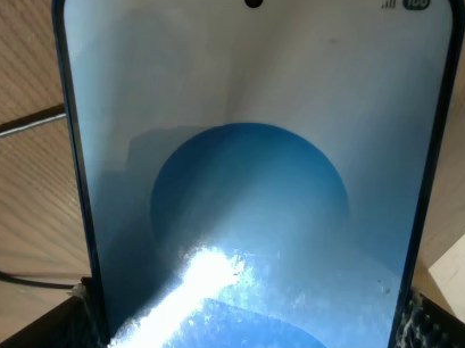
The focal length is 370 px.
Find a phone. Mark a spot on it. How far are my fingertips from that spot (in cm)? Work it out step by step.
Where the fingertips would meet: at (249, 313), depth ≈ 9.5 cm
Phone: at (258, 87), depth ≈ 7.4 cm
Ahead = object depth - fingertip depth = 7.4 - 9.5 = -2.1 cm
Right of the fingertips ≈ 0.2 cm
Down from the fingertips ≈ -5.3 cm
Straight-line distance = √(ahead² + right² + down²) = √((-2.1)² + 0.2² + (-5.3)²) = 5.7 cm
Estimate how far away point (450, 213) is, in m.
0.550
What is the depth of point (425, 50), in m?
0.070
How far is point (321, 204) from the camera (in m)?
0.082
